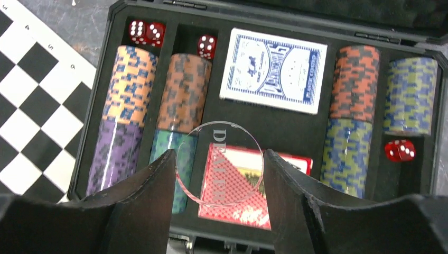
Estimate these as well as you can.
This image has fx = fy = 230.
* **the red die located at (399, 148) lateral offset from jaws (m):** 0.172 to the right
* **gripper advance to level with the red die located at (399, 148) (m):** 0.042
